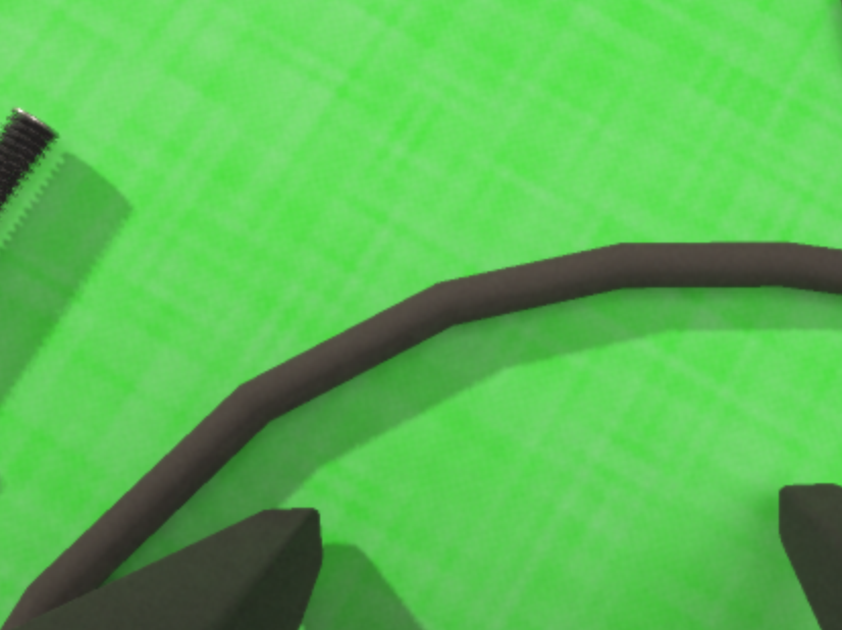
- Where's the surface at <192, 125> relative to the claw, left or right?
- Left, judging by the image.
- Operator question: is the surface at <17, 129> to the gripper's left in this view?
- yes
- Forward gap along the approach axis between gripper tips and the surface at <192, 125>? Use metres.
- Looks like 0.019 metres.
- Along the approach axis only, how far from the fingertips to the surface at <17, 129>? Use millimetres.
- About 11 millimetres.
